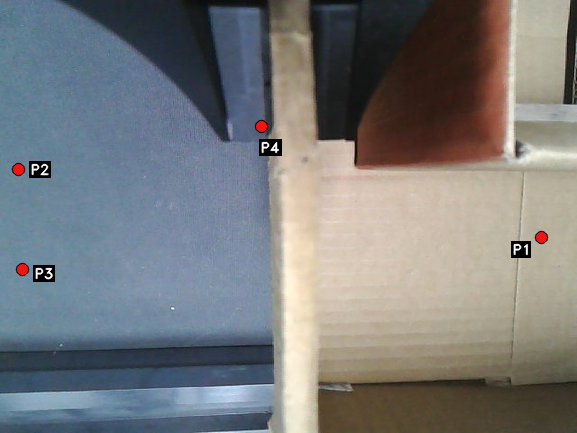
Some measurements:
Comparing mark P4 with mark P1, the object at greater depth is mark P1.
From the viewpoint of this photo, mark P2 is 514mm away.
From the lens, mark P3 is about 612mm away.
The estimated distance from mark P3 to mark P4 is 632mm.
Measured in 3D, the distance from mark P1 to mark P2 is 528mm.
